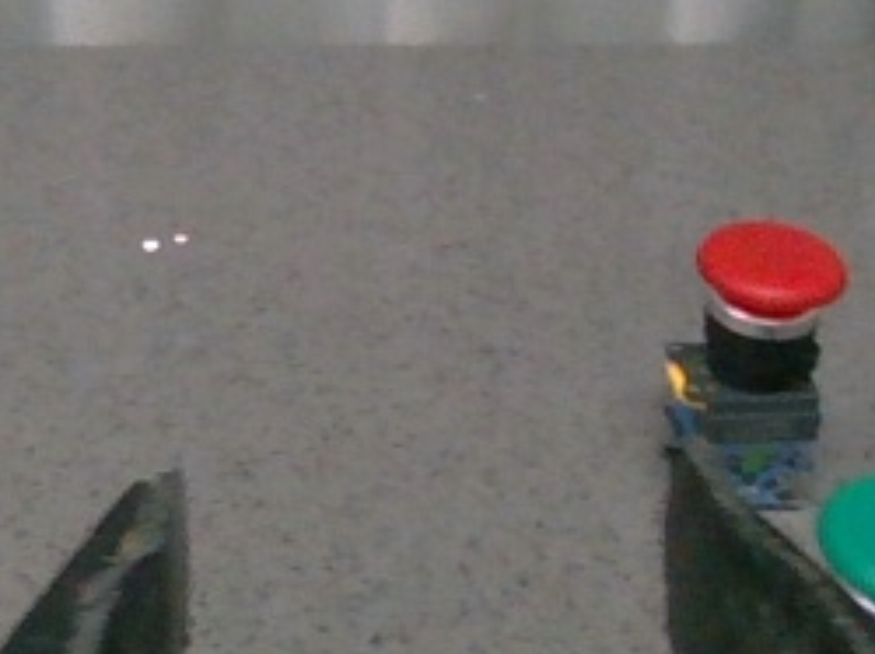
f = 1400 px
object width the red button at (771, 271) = 36 millimetres
